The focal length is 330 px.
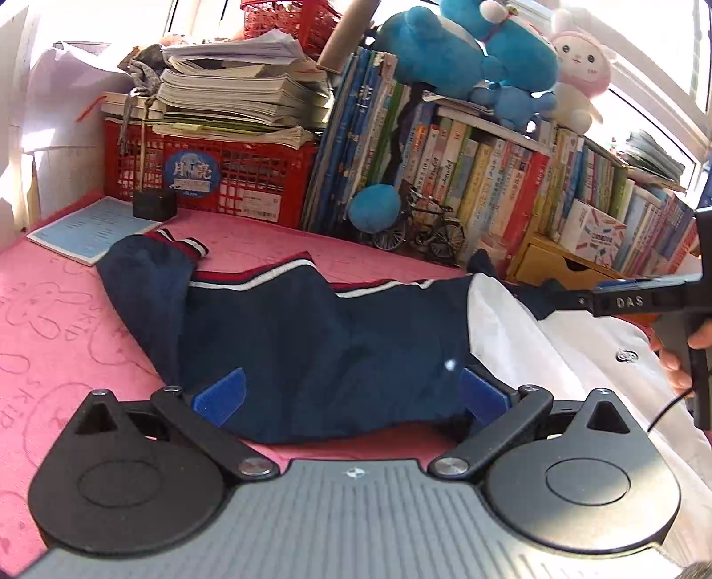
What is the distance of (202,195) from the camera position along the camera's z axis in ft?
1.471

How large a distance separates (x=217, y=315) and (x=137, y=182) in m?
0.365

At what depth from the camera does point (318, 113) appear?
1.334 ft

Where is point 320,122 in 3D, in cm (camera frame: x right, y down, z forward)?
(-4.9, -22.9, 41.5)

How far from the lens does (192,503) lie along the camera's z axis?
0.146 feet

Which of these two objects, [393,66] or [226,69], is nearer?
[226,69]

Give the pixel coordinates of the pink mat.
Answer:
[67, 312]

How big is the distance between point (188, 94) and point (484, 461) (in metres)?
0.469

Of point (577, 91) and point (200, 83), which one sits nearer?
point (200, 83)

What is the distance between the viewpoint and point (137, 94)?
1.169 ft

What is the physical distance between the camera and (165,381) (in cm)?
18.8

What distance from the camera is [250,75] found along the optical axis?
0.321m

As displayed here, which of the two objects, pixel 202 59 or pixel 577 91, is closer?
pixel 202 59

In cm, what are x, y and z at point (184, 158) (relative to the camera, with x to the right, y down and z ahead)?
(-25.3, -19.4, 42.0)

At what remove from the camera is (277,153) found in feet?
1.360

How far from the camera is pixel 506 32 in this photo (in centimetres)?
34.9

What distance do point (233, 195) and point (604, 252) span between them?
2.010 ft

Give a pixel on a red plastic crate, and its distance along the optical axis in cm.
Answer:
(248, 178), 43.5 cm

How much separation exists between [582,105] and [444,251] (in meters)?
0.372
